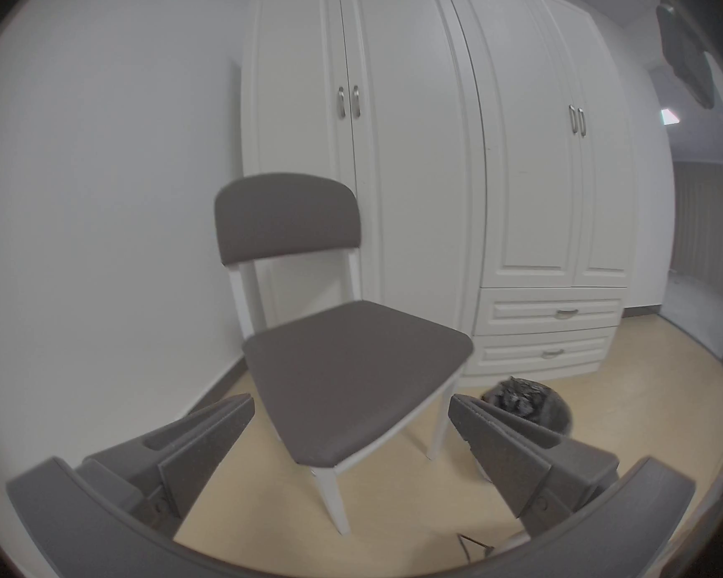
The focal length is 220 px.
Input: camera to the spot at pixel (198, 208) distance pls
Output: 64.7 centimeters from the camera.
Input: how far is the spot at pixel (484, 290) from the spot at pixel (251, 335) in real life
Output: Around 70.8 centimeters, point to point.
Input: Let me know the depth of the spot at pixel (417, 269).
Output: About 67.9 centimeters from the camera.
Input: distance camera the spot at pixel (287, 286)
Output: About 75.6 centimeters.
